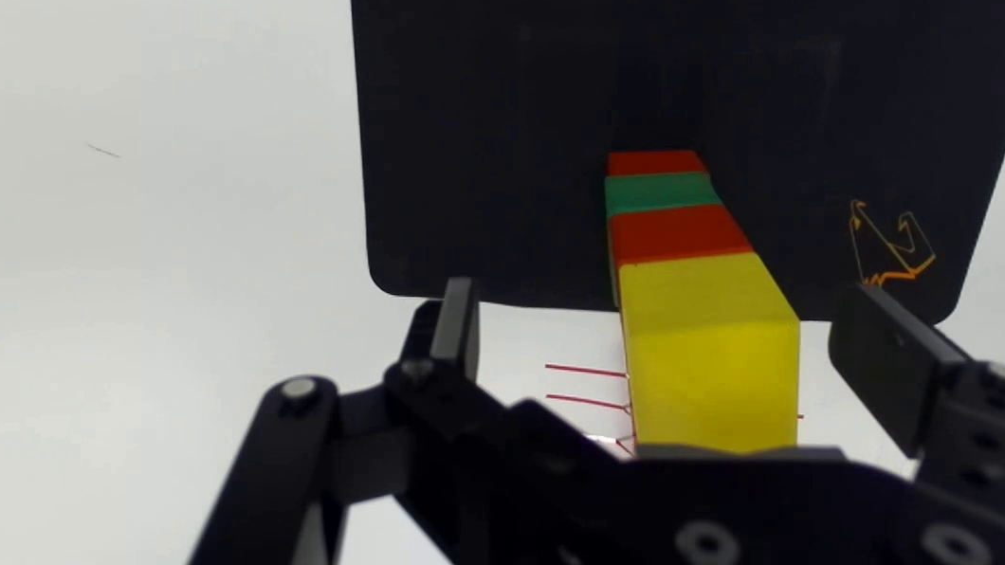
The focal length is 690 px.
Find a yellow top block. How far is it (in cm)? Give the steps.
Pixel: (716, 385)
Opposite edges: (628, 364), (798, 347)
Span in the image = √((798 − 628)² + (364 − 347)²) = 171 px
Physical span ≈ 4.8 cm
Depth = focal length × physical span ÷ span in the image = 690 × 4.8 ÷ 171 = 19.4 cm
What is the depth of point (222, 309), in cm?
45.6
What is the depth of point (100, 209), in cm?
43.4
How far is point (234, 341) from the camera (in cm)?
46.4
